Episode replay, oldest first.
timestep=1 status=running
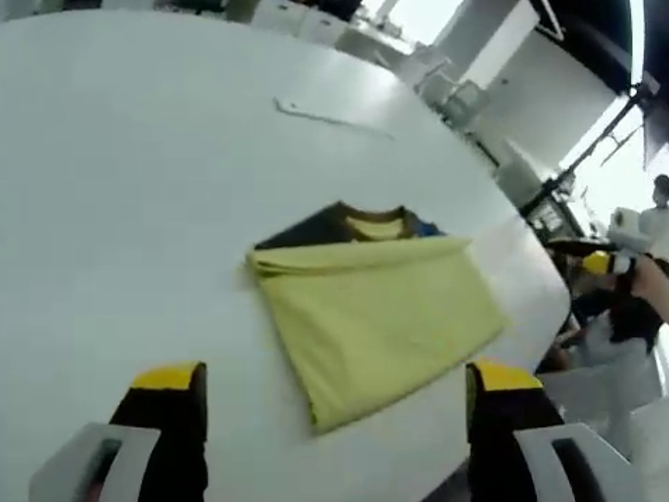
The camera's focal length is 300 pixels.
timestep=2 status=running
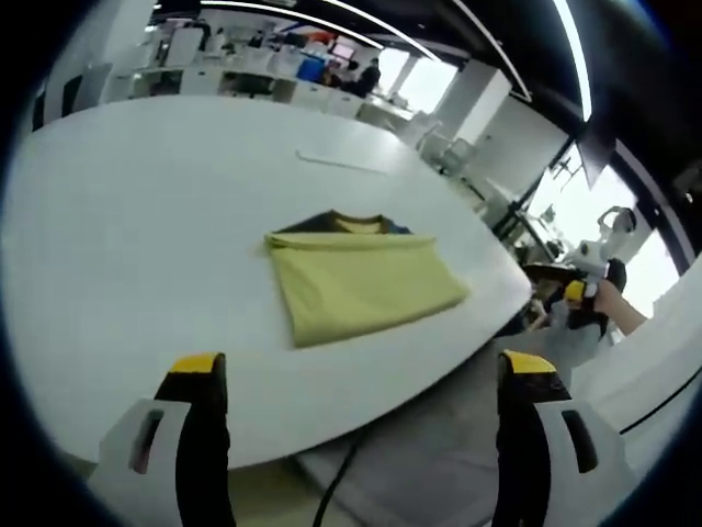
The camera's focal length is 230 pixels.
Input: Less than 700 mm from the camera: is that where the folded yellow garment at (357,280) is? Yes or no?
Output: Yes
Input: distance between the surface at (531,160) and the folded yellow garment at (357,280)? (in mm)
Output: 5150 mm
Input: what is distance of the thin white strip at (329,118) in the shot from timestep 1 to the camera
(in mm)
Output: 539 mm
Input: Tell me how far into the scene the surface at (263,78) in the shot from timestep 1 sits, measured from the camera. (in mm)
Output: 529 mm
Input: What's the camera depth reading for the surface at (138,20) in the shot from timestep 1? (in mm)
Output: 483 mm
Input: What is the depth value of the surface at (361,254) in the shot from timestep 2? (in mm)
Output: 394 mm
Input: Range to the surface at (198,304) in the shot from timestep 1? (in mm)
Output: 224 mm
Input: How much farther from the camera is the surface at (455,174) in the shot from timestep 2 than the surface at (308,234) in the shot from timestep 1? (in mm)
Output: 3075 mm
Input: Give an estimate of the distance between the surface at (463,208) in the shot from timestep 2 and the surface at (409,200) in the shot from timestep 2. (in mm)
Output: 346 mm
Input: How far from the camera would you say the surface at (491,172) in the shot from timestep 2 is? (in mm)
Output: 4301 mm
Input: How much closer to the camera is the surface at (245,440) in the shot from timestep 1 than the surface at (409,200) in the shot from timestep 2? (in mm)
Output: 488 mm
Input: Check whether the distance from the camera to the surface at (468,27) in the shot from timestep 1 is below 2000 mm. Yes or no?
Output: No
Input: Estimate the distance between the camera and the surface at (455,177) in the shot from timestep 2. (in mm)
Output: 3464 mm
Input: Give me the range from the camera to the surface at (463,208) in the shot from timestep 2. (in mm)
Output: 873 mm
